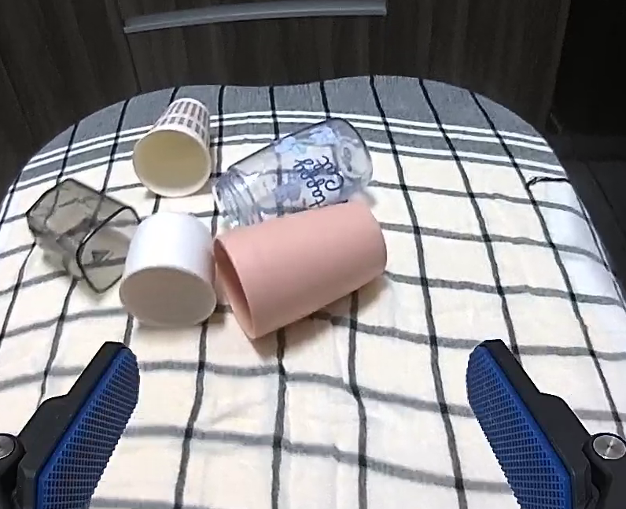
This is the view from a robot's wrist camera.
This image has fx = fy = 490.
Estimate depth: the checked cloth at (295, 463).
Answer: approx. 11 inches
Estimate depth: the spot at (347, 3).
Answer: approx. 36 inches
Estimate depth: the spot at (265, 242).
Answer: approx. 12 inches
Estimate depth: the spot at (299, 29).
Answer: approx. 38 inches
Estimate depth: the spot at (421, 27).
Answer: approx. 38 inches
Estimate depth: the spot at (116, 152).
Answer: approx. 20 inches
